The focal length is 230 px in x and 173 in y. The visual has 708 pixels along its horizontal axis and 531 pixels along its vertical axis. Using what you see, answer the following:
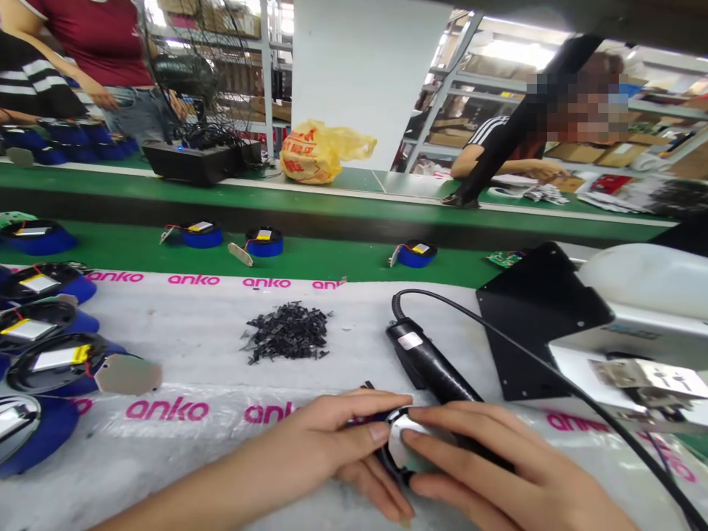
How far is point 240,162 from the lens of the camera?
1.880 feet

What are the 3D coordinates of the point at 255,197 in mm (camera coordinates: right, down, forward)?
(-239, -219, 533)

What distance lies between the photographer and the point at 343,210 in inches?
23.53

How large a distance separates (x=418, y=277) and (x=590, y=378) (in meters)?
0.233

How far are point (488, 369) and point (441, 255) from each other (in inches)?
10.39

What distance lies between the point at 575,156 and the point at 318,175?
2.500 m

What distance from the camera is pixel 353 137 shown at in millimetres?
614

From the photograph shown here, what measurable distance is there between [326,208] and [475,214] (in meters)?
0.455

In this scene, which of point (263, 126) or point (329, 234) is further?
point (263, 126)

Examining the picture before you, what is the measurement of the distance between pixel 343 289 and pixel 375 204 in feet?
1.331

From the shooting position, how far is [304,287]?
318 mm

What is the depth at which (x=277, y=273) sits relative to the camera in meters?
0.350

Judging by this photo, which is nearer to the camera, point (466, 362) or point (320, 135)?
point (466, 362)

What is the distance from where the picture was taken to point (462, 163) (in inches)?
36.52

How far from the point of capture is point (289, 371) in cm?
22.9

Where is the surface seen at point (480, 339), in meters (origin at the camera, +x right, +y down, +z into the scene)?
(0.154, 0.120, 0.305)

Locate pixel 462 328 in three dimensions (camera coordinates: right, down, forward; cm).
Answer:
(13.6, 10.5, 31.2)

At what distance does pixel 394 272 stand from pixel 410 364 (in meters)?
0.198

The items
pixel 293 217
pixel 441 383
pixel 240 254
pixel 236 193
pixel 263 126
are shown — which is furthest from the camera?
pixel 263 126

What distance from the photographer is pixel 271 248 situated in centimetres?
36.6

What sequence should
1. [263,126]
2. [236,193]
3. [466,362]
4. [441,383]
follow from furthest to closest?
1. [263,126]
2. [236,193]
3. [466,362]
4. [441,383]

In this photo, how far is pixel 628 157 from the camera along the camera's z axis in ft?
6.767

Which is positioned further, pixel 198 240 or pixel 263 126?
pixel 263 126
